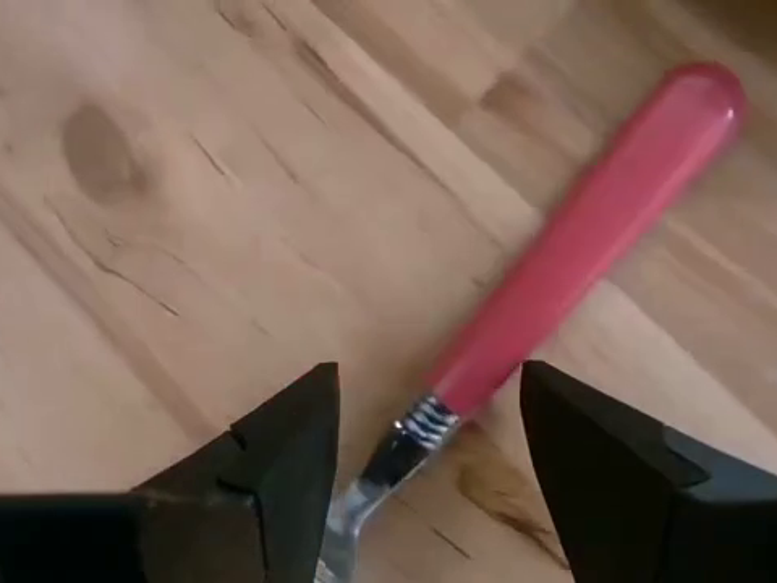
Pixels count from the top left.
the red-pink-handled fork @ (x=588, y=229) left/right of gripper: Right.
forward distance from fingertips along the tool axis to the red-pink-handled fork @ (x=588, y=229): 1.5 cm.
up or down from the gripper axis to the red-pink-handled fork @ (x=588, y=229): Up.
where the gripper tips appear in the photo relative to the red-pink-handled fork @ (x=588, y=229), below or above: Below.
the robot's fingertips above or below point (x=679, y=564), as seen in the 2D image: Above.
